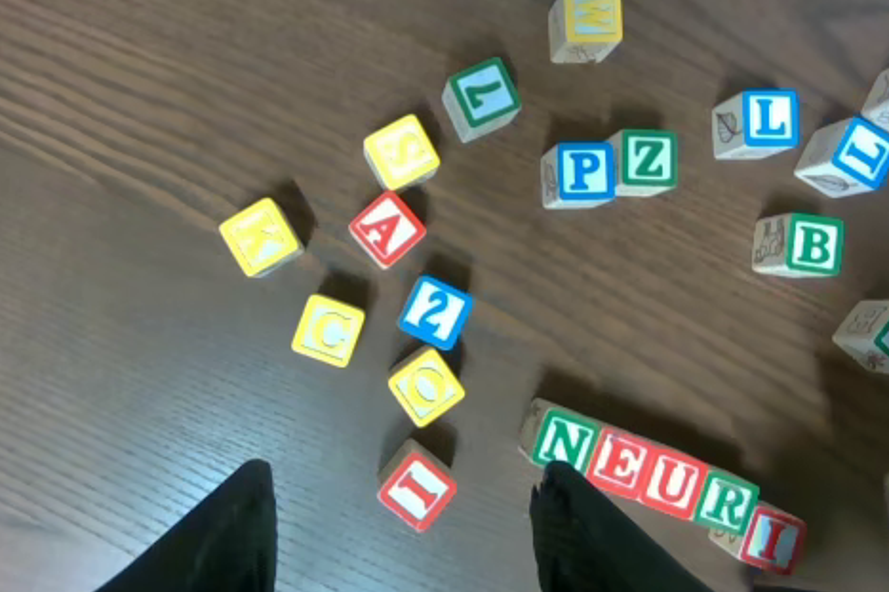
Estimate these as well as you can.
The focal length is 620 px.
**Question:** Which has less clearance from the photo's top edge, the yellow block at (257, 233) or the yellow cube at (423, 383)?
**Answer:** The yellow block.

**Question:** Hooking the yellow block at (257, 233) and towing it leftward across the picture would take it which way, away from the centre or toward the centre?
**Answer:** Away from the centre.

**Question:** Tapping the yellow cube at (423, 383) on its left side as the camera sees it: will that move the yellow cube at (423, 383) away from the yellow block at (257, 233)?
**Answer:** Yes.

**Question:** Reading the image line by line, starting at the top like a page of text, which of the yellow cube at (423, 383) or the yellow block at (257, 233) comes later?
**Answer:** The yellow cube.

